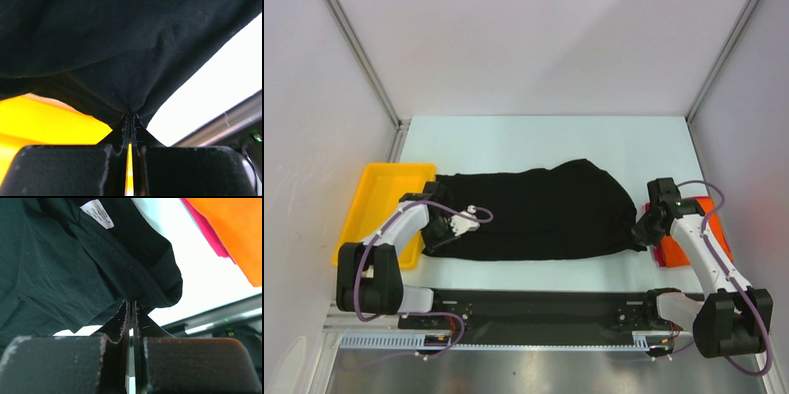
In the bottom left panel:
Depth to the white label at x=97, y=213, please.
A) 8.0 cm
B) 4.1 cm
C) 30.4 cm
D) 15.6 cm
D) 15.6 cm
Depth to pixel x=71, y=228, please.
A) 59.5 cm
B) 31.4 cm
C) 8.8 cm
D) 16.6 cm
D) 16.6 cm
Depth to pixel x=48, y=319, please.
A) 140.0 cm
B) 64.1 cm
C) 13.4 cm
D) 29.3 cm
D) 29.3 cm
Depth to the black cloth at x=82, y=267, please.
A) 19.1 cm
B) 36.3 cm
A) 19.1 cm
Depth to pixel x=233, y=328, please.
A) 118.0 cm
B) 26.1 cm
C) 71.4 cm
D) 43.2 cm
B) 26.1 cm
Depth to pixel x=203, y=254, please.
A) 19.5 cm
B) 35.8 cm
A) 19.5 cm
